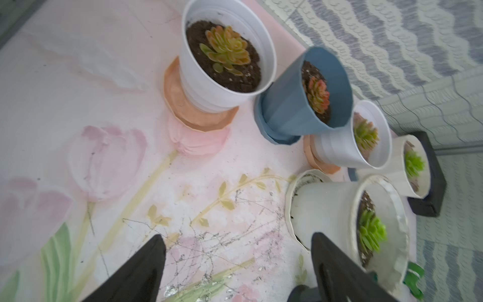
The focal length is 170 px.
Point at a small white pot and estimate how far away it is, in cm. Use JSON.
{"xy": [334, 147], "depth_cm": 34.2}
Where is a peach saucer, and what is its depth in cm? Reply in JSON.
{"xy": [203, 122], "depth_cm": 30.3}
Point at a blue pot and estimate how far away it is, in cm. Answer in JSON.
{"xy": [290, 117], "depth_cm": 28.8}
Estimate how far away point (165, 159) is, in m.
0.268
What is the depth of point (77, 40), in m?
0.237
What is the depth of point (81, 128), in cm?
22.6
